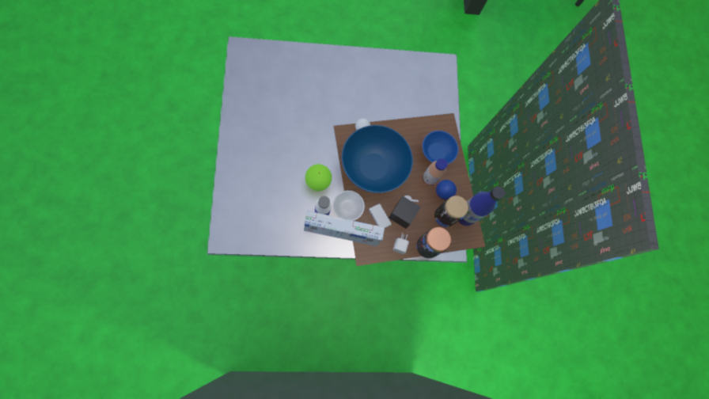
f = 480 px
Measured point to point, the bottle @ x=323, y=206 and the block @ x=380, y=216 are 0.18 m apart.
The photo places the block @ x=380, y=216 at a depth of 1.32 m.
Relative to the camera, the jar @ x=434, y=242 sits at a depth of 1.22 m.
The bottle @ x=323, y=206 is at a depth of 1.21 m.
